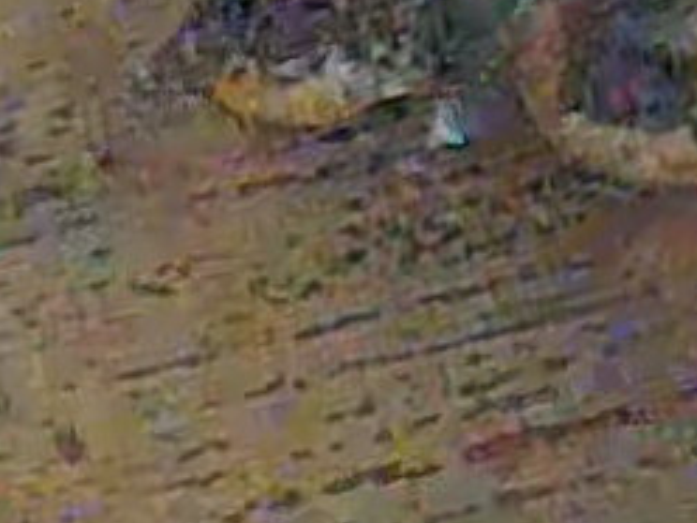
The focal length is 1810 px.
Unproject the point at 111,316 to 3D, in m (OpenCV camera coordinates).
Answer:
(-0.071, 0.016, 0.537)

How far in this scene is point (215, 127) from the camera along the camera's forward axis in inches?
22.98

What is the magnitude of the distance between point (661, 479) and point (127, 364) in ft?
0.510

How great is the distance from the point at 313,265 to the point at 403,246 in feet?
0.095

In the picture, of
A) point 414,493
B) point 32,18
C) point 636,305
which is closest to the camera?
point 414,493

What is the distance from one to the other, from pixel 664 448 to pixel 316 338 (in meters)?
0.105

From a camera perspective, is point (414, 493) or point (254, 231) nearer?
point (414, 493)

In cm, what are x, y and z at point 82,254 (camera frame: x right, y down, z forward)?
(-8.1, -0.2, 55.2)

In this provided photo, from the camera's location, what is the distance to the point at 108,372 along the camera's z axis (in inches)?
20.60

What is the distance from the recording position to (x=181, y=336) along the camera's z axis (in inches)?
21.02

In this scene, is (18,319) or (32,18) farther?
(32,18)

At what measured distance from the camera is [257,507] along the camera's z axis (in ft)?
1.619

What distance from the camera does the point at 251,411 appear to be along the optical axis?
516 mm

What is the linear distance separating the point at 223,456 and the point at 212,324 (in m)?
0.049

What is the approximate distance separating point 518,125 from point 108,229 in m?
0.133

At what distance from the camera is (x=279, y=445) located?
0.508 metres

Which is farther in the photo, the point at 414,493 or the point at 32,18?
the point at 32,18

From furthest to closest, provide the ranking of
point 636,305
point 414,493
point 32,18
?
point 32,18
point 636,305
point 414,493

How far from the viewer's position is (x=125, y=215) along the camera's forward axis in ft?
1.847

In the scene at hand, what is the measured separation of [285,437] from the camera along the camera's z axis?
510 mm

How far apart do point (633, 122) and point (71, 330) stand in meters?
0.187

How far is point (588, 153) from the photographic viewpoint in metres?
0.573

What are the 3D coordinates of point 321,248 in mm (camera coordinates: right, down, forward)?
(-8, -4, 558)
